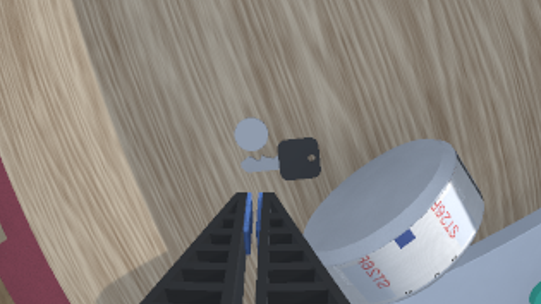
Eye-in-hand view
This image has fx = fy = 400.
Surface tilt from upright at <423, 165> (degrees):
0
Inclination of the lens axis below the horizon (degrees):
77
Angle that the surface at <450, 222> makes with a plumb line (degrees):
62
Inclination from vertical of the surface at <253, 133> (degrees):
90
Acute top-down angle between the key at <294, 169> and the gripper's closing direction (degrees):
5
